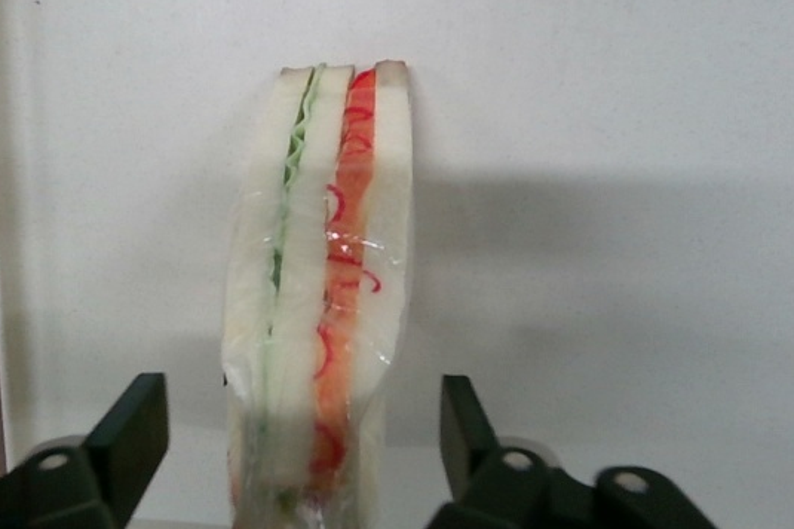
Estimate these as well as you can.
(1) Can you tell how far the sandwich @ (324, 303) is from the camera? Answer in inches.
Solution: 6 inches
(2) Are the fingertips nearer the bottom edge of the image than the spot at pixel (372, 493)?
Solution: no
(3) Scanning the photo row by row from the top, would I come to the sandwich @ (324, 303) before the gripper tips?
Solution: yes
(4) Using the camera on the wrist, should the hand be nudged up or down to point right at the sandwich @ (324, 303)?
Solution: up
